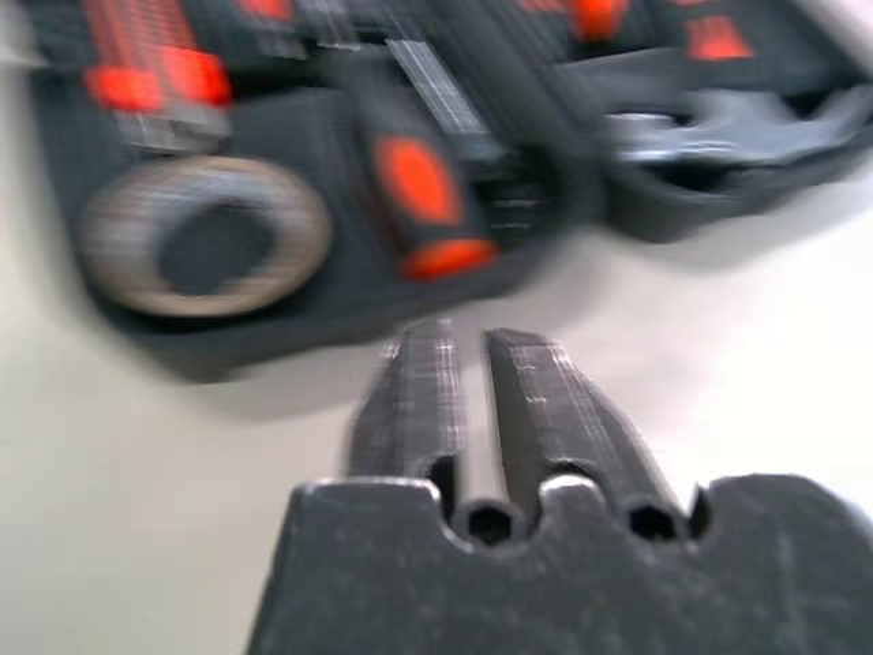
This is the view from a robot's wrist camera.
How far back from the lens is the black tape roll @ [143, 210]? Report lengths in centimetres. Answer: Approx. 13.6 centimetres.
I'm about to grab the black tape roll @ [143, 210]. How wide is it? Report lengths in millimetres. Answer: Approx. 59 millimetres.
